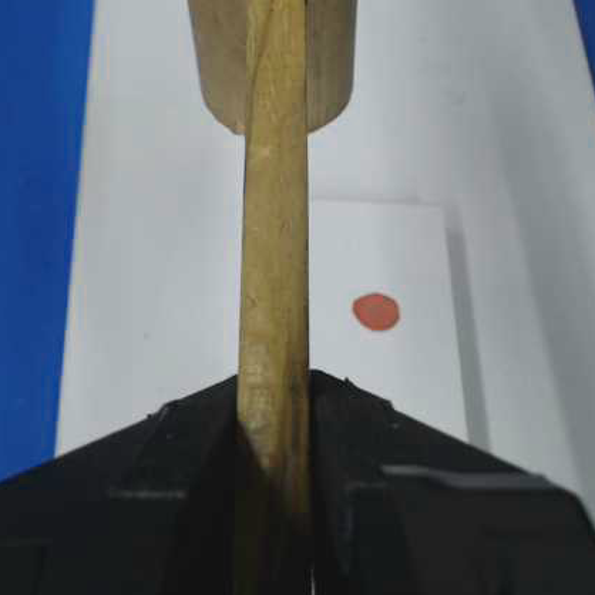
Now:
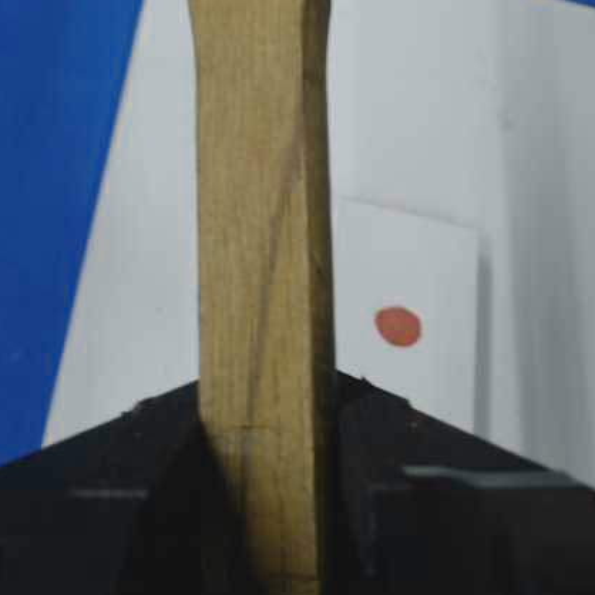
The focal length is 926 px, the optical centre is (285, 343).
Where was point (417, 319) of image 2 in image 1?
[395, 304]
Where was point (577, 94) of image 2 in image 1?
[533, 62]
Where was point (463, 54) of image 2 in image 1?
[415, 43]
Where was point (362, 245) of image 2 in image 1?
[337, 241]
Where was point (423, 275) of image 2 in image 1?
[401, 260]
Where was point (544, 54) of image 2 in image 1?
[495, 29]
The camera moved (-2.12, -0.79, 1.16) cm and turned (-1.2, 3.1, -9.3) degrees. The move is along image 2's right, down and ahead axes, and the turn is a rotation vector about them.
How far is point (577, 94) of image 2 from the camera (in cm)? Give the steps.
In image 1: (533, 62)
Lens distortion: small
Corrected for the turn = (533, 62) rotated by (1.2, -3.1, 9.3) degrees = (525, 84)
Parallax in x = 525 - 577 = -52 px
Pixels from centre = 525 - 285 = 240 px
Depth = (focal length · move right - pixels from centre · move ahead) / parallax = (926 · (-2.12) - 240 · 1.16) / (-52) = (-1963.12 - 278.4) / (-52) = -2241.52 / (-52) = 43.1 cm
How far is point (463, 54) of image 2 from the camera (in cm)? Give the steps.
In image 1: (415, 43)
Lens distortion: small
Corrected for the turn = (415, 43) rotated by (1.2, -3.1, 9.3) degrees = (413, 45)
Parallax in x = 413 - 463 = -50 px
Pixels from centre = 413 - 285 = 128 px
Depth = (focal length · move right - pixels from centre · move ahead) / parallax = (926 · (-2.12) - 128 · 1.16) / (-50) = (-1963.12 - 148.48) / (-50) = -2111.6 / (-50) = 42.2 cm
